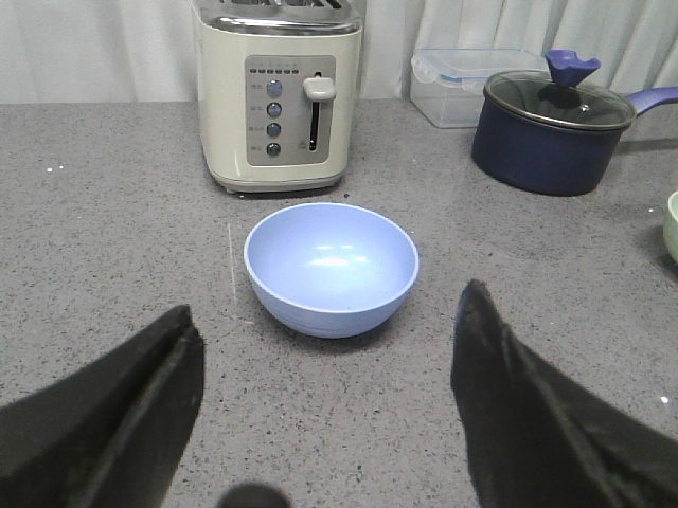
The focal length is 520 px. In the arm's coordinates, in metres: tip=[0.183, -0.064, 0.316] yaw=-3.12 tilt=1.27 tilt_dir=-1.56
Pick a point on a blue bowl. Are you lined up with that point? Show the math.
Blue bowl: pixel (332, 269)
Where the gripper would land, going straight down: below the picture
Error right in the picture ≈ 0.007 m
Error up in the picture ≈ 0.268 m
Picture right, in the arm's axes = (cos(yaw), sin(yaw)) = (cos(-3.12), sin(-3.12)) = (-1.000, -0.022)
Picture up, in the arm's axes = (-sin(yaw), cos(yaw)) = (0.022, -1.000)
Move = error right * picture right + error up * picture up = 0.007 * (-1.000, -0.022) + 0.268 * (0.022, -1.000) = (-0.001, -0.268) m
Goal = tip + move = (0.183, -0.064) + (-0.001, -0.268) = (0.182, -0.332) m
Length of the move = sqrt((-0.001)^2 + (-0.268)^2) = 0.268 m
Lined up (within 0.02 m)? 0.268 >= 0.02, so no
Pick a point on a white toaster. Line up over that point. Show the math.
White toaster: pixel (279, 95)
Where the gripper would land, going straight down: below the picture
Error right in the picture ≈ -0.049 m
Error up in the picture ≈ 0.382 m
Picture right, in the arm's axes = (cos(yaw), sin(yaw)) = (cos(-3.12), sin(-3.12)) = (-1.000, -0.022)
Picture up, in the arm's axes = (-sin(yaw), cos(yaw)) = (0.022, -1.000)
Move = error right * picture right + error up * picture up = -0.049 * (-1.000, -0.022) + 0.382 * (0.022, -1.000) = (0.057, -0.381) m
Goal = tip + move = (0.183, -0.064) + (0.057, -0.381) = (0.240, -0.445) m
Length of the move = sqrt(0.057^2 + (-0.381)^2) = 0.385 m
Already lined up (within 0.02 m)? 0.385 >= 0.02, so no
